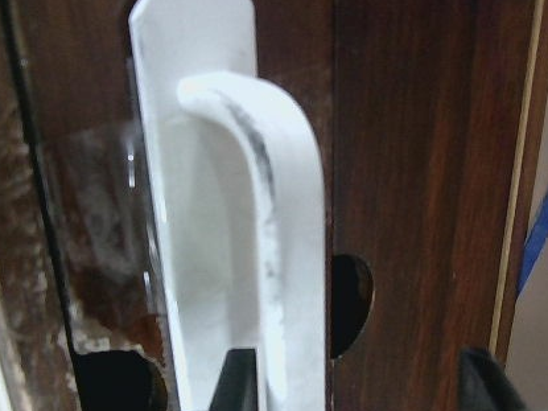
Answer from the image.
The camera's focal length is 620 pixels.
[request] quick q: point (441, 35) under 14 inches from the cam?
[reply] Yes.
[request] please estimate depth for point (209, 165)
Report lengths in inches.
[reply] 5.5 inches.
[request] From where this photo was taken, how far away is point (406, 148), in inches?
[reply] 7.6 inches.
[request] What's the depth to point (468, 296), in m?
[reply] 0.245 metres.
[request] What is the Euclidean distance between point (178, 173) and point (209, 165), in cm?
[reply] 0.7 centimetres.
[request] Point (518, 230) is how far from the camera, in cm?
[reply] 25.3 centimetres.
